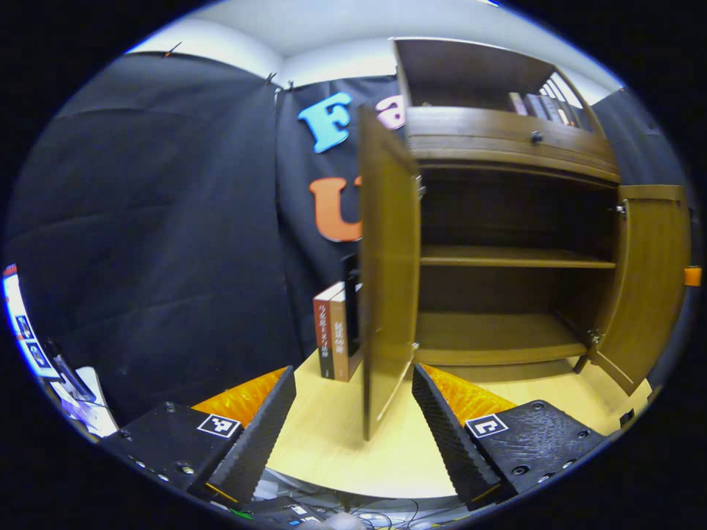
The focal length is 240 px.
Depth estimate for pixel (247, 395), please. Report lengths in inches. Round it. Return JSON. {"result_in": 4}
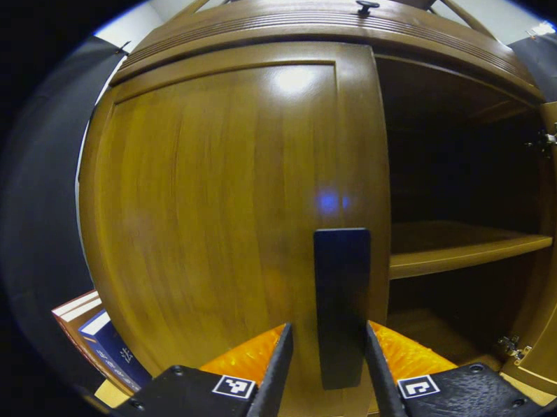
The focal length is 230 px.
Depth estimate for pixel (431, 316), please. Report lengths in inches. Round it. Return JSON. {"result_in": 15}
